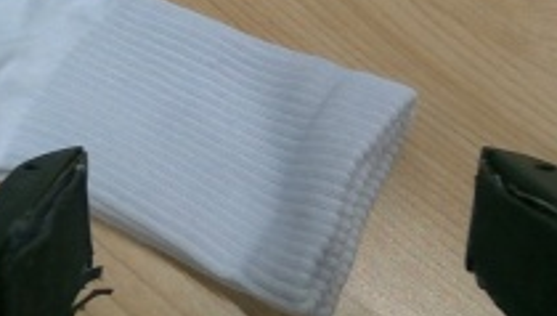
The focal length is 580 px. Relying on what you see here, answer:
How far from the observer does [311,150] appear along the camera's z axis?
0.159 meters

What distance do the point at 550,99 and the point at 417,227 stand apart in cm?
6.2

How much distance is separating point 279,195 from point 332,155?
18 millimetres

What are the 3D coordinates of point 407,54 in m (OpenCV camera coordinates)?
(0.042, -0.034, 0.194)

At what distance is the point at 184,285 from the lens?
0.522 ft

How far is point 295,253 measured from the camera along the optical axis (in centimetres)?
14.6

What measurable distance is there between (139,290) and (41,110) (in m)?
0.064

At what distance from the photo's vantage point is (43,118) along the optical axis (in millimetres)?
172

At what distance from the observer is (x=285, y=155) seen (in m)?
0.164

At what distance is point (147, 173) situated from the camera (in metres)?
0.164

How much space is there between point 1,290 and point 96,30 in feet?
0.483

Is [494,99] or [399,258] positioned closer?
[399,258]

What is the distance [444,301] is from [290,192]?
0.051 meters

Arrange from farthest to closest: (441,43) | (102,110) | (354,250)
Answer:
(441,43), (102,110), (354,250)

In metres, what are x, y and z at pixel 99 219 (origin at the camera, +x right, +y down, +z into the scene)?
(-0.053, 0.018, 0.165)

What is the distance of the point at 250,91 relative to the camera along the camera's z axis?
0.588 feet

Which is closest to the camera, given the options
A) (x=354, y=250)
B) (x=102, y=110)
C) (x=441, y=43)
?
(x=354, y=250)

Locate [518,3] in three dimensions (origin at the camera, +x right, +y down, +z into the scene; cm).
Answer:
(8.2, -5.3, 20.4)

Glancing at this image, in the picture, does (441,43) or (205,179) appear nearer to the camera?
(205,179)

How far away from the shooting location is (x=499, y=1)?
20.4 centimetres

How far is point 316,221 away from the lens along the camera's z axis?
147 millimetres

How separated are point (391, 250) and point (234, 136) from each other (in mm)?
56

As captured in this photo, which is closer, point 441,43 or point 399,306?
point 399,306
